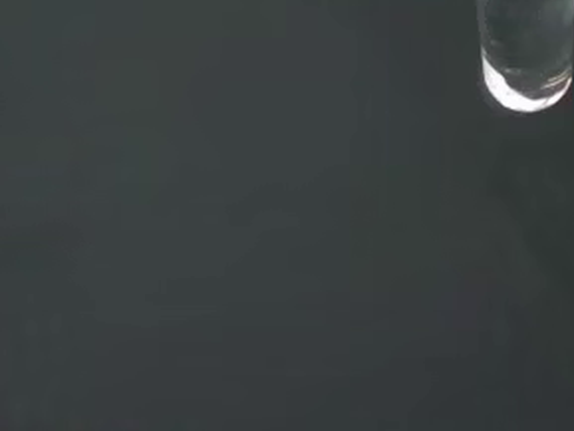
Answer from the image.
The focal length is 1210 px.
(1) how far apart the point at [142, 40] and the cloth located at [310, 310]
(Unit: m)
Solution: 0.144 meters
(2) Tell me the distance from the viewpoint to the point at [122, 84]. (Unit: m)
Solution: 0.491 meters
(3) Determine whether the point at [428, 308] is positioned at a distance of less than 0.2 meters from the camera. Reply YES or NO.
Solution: NO
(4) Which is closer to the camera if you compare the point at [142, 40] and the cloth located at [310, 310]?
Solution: The cloth located at [310, 310]
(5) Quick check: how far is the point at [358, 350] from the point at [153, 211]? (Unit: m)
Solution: 0.094 meters
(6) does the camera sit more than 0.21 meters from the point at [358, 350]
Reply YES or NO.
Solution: YES
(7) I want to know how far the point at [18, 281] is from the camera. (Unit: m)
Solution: 0.437 meters
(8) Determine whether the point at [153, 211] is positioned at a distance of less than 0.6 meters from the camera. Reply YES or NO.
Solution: YES
